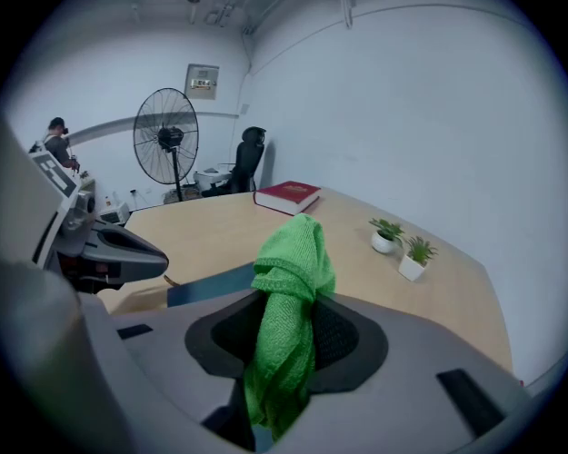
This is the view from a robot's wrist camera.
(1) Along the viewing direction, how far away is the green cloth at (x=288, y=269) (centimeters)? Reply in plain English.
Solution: The green cloth at (x=288, y=269) lies at roughly 8.6 cm from the camera.
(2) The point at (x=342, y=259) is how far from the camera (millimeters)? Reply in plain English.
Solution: The distance from the camera to the point at (x=342, y=259) is 276 mm.
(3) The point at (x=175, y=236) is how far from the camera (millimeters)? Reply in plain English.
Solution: The distance between the lens and the point at (x=175, y=236) is 280 mm.
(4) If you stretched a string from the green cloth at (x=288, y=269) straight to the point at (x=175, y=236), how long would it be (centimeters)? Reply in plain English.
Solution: A straight line from the green cloth at (x=288, y=269) to the point at (x=175, y=236) would be 32.2 cm long.
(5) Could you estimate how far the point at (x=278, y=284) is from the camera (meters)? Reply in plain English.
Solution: The depth of the point at (x=278, y=284) is 0.083 m.
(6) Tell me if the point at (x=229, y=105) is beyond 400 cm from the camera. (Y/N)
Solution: N
